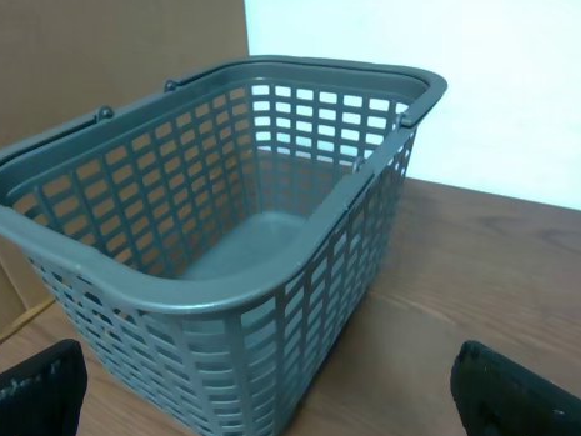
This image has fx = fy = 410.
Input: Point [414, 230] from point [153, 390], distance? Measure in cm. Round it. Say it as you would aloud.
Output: Forty-eight centimetres
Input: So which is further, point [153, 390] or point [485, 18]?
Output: Point [485, 18]
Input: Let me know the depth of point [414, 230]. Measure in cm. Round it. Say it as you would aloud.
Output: Sixty-nine centimetres
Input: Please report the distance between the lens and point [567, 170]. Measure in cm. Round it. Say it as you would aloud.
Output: Seventy centimetres
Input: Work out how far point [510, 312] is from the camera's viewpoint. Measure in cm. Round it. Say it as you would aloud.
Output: Fifty-three centimetres
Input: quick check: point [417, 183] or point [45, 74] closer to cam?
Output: Point [45, 74]
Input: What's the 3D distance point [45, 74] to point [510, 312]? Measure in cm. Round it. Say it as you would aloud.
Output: Sixty-six centimetres
